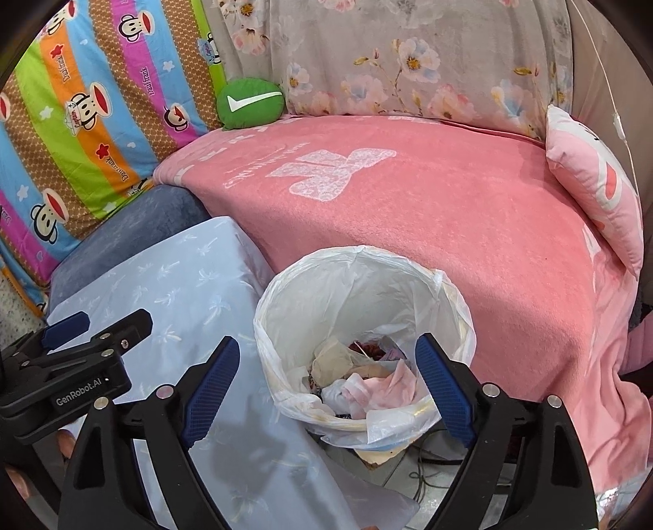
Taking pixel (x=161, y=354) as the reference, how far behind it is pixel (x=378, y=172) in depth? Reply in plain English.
My estimate is 7.1 inches.
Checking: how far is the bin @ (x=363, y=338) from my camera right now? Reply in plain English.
About 19.3 inches.
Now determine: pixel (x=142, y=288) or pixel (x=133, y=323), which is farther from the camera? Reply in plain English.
It would be pixel (x=142, y=288).
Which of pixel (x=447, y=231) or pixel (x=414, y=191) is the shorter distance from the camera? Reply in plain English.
I'd say pixel (x=447, y=231).
